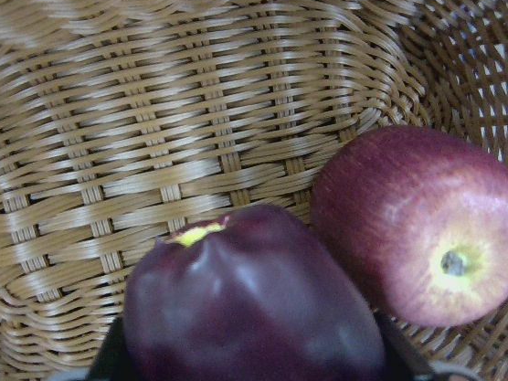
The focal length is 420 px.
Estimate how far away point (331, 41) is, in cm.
20.0
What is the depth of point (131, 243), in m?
0.201
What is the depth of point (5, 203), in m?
0.188
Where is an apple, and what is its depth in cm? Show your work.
Pixel: (409, 203)
Endpoints: (409, 126), (409, 322)
Size in the image = 322 - 126 = 196 px
Real size: about 7.7 cm
Distance from the camera = focal length * real size / size in the image = 420 * 7.7 / 196 = 16.5 cm
